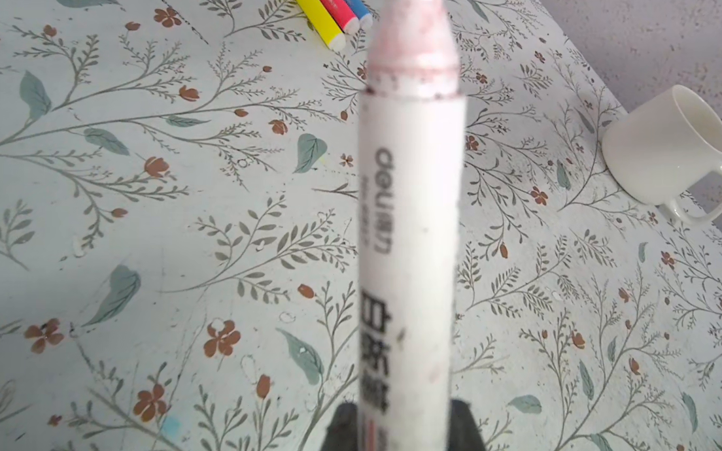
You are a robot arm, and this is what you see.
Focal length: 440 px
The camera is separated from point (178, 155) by 257 millimeters.
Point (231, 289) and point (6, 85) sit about 148 millimeters from each other.
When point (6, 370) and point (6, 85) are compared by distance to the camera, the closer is point (6, 370).
